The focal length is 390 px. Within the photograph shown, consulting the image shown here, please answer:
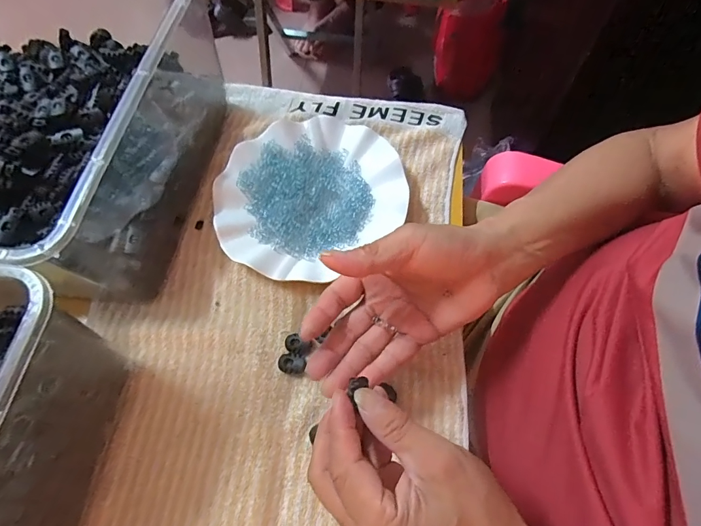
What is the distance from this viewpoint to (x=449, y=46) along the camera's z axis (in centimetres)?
106.5

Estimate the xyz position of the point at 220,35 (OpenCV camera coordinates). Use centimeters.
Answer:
(-39.6, -70.4, 127.6)

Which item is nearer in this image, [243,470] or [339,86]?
[243,470]

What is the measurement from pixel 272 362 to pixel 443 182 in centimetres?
25.0

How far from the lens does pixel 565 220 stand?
12.02 inches

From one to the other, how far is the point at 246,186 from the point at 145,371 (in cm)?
18.7

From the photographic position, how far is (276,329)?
36.0cm

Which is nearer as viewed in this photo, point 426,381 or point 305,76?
point 426,381

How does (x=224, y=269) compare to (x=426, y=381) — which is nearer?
(x=426, y=381)

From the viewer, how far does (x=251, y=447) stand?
1.061 ft

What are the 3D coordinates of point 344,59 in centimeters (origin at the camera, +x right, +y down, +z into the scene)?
(-1.2, -62.9, 122.8)

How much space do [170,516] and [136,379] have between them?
108 mm

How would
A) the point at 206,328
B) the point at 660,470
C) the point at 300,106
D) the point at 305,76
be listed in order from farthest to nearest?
the point at 305,76 → the point at 300,106 → the point at 206,328 → the point at 660,470

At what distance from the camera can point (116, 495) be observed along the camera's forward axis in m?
0.318

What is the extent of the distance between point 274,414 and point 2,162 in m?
0.285

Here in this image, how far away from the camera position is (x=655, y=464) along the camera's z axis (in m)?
0.214

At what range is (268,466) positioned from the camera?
0.317 meters

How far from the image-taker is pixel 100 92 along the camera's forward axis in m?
0.372

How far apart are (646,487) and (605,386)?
0.058 metres

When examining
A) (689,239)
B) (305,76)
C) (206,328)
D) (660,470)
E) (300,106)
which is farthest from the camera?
(305,76)

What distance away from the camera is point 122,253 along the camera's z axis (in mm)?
329

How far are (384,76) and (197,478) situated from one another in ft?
4.483

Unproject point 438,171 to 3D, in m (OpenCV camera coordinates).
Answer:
(0.098, -0.100, 0.424)
